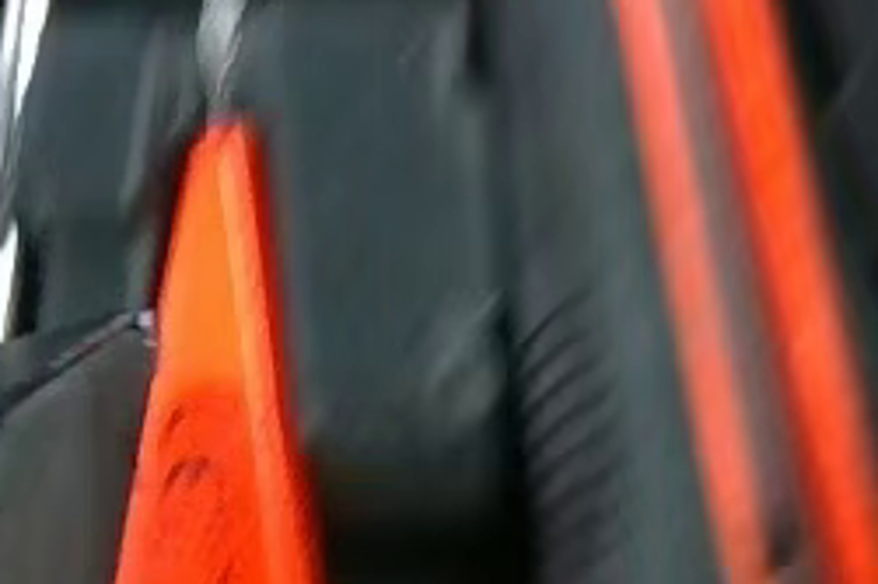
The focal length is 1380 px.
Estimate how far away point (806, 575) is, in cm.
10.2
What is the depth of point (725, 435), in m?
0.11
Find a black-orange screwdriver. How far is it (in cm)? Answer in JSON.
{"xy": [711, 512], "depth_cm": 10.4}
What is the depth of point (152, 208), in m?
0.13
